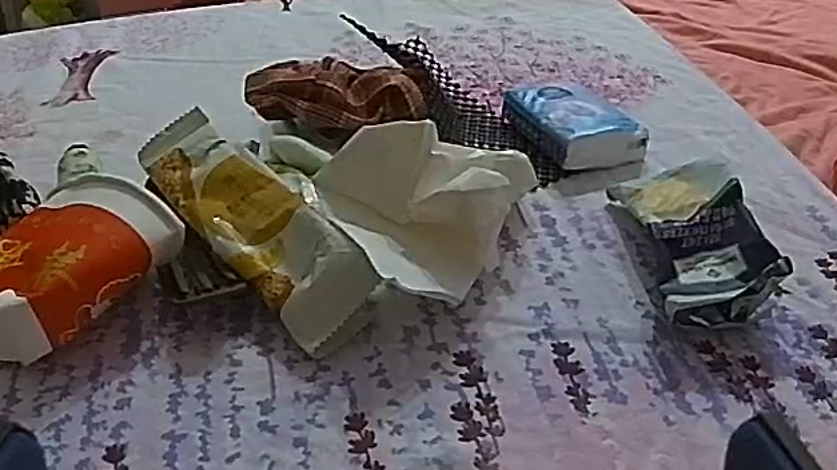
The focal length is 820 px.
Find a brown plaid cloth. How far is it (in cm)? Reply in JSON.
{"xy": [330, 91], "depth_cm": 39.1}
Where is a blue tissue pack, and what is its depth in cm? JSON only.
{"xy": [577, 124], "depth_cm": 42.0}
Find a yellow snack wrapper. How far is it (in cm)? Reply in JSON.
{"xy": [250, 224], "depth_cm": 34.4}
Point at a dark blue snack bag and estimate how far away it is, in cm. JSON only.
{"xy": [704, 251], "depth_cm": 32.2}
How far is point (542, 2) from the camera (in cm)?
66.1
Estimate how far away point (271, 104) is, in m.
0.41
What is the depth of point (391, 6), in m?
0.66
